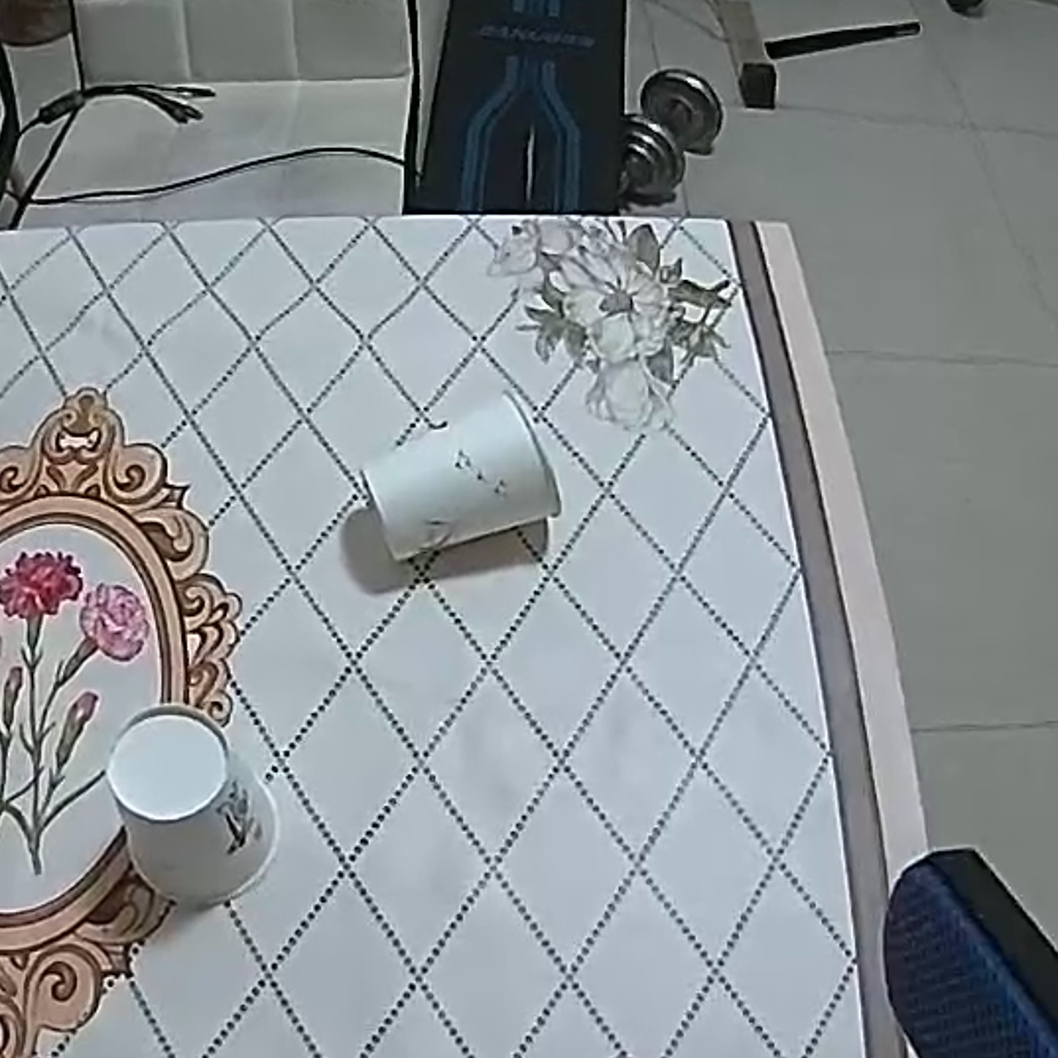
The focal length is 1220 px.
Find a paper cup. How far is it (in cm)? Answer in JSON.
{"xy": [471, 479], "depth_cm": 62.0}
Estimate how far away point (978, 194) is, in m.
1.918
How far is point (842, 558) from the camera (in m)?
0.640
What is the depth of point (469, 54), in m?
1.855
